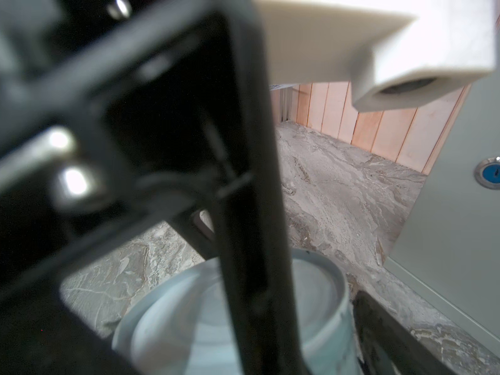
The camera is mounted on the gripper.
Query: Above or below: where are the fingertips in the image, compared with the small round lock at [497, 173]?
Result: below
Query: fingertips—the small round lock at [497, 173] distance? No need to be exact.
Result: 23 cm
